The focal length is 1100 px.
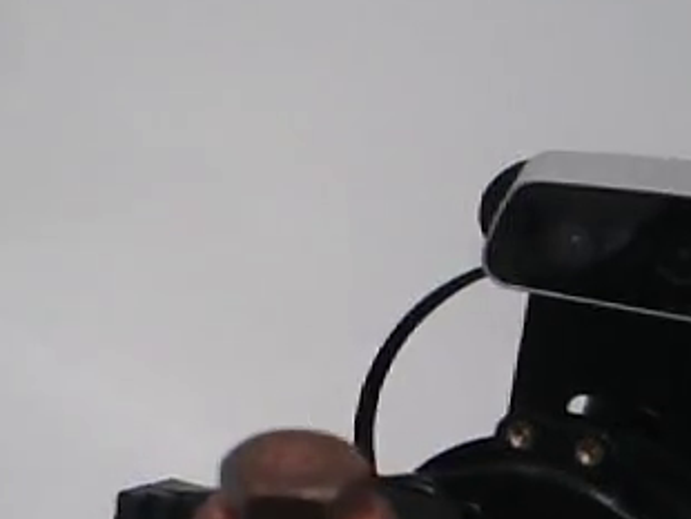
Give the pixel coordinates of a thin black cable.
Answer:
(391, 346)

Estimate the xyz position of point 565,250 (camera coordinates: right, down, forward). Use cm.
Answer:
(4.1, -0.2, 21.2)

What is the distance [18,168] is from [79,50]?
9.5 cm

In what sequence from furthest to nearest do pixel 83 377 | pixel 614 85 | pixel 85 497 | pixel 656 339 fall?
pixel 83 377 → pixel 614 85 → pixel 85 497 → pixel 656 339

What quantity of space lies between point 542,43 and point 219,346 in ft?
0.948

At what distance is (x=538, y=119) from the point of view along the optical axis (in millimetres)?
696

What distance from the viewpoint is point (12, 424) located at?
0.654 meters

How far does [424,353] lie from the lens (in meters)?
0.721

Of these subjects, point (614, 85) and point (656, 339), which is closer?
point (656, 339)

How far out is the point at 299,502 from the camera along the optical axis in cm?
10.0

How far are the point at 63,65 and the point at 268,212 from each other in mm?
178

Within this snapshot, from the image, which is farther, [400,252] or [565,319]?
[400,252]

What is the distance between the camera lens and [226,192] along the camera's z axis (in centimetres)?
74.3

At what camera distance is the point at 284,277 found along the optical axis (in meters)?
0.739

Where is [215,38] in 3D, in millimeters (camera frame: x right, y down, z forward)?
(-87, -146, 735)

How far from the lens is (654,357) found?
221mm

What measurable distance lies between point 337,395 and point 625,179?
54.6 cm

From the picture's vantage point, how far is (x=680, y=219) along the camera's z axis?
0.652 ft
